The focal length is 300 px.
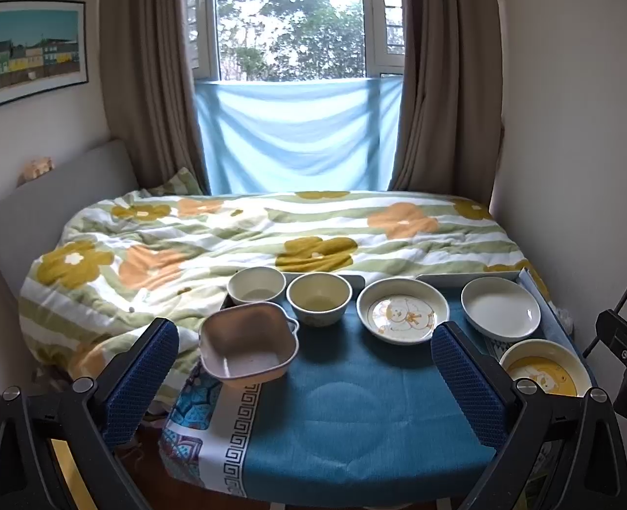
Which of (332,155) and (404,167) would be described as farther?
(332,155)

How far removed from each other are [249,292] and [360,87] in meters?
1.345

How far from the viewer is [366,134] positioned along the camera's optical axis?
5.168 feet

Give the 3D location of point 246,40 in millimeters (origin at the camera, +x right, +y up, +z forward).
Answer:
(-368, 1188, 1343)

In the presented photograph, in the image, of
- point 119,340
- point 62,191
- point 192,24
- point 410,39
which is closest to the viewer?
point 119,340

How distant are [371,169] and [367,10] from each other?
93.2cm

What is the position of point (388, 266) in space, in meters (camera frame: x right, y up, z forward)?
(0.240, -0.039, 0.949)

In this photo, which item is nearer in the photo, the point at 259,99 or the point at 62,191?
the point at 62,191

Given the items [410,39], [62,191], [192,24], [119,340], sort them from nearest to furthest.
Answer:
[119,340] → [62,191] → [410,39] → [192,24]

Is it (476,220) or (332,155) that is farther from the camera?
(332,155)

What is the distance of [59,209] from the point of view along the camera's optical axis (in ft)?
3.164

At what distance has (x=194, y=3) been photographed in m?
1.169

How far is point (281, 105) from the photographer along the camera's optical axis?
151.3cm

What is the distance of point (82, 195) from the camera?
1111 millimetres

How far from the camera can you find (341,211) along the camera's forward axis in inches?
50.97

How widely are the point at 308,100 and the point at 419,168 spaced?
700 mm

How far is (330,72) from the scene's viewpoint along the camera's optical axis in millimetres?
1436

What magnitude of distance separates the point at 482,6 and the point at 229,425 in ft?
6.000

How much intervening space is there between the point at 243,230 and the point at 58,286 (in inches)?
29.98

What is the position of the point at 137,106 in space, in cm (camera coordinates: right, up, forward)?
(-102.3, 84.4, 137.7)

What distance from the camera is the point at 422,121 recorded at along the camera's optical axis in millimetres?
1314

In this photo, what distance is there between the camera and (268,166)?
5.554 ft

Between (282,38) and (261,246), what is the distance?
117.6 cm
